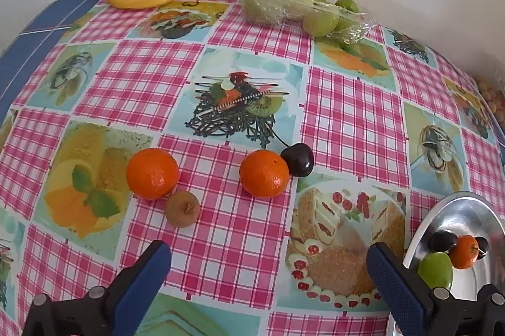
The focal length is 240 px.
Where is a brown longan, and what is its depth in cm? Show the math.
Position in the image: (182, 209)
Opposite edges: (182, 190), (182, 228)
Size in the image = 228 − 190 = 38 px
Real size ≈ 2.6 cm
Depth = focal length × real size ÷ size in the image = 240 × 2.6 ÷ 38 = 16.4 cm
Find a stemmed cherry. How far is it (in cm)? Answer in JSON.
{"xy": [297, 159], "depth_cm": 18.0}
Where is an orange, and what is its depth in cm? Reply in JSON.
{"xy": [152, 173], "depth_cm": 14.7}
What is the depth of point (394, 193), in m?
0.201
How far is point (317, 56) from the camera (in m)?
0.251
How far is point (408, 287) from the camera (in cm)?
6.9
